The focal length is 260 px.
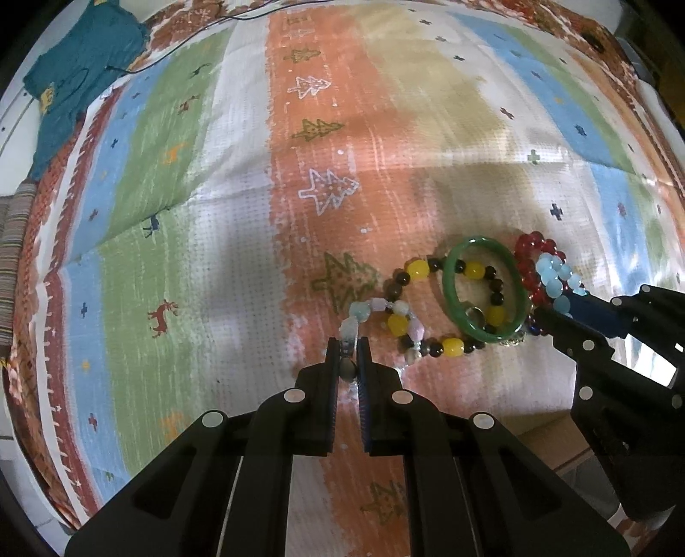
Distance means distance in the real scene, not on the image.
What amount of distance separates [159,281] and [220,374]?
8.7 centimetres

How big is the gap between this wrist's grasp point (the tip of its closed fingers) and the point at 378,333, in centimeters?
3.2

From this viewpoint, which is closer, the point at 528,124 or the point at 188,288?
the point at 188,288

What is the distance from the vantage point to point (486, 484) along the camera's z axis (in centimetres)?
4.2

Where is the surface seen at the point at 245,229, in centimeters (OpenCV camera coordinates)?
(-7.0, -3.7, 17.0)

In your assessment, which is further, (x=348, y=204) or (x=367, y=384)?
(x=348, y=204)

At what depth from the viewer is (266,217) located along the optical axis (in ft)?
0.566

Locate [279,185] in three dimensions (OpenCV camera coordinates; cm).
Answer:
(-4.9, -7.0, 17.8)

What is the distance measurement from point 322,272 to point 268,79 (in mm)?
222

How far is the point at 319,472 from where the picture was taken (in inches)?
5.17

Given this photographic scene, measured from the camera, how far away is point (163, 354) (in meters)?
0.154

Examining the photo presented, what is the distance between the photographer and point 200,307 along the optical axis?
159 mm

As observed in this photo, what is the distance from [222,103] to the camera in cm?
20.4

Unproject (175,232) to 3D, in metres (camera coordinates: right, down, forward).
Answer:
(-0.132, -0.039, 0.169)

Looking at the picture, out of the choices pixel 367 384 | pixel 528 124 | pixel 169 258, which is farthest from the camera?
pixel 528 124

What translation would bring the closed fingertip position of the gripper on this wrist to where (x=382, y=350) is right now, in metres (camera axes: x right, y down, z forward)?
(0.021, 0.006, 0.023)

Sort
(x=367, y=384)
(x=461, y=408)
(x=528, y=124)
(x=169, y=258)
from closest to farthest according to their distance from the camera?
(x=367, y=384)
(x=461, y=408)
(x=169, y=258)
(x=528, y=124)

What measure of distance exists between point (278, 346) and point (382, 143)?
0.545 feet

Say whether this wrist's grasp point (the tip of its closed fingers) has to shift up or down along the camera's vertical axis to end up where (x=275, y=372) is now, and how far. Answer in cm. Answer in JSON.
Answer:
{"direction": "down", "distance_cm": 1.9}

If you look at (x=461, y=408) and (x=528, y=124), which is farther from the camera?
(x=528, y=124)

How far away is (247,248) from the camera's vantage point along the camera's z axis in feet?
0.550

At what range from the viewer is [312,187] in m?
0.178

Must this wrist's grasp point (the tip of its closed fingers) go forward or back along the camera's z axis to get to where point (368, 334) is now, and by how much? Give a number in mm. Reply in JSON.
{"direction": "forward", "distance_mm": 25}

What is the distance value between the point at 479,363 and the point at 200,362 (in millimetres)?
186

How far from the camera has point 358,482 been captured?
0.425ft

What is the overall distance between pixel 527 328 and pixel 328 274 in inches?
5.77

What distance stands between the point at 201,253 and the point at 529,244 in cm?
23.6
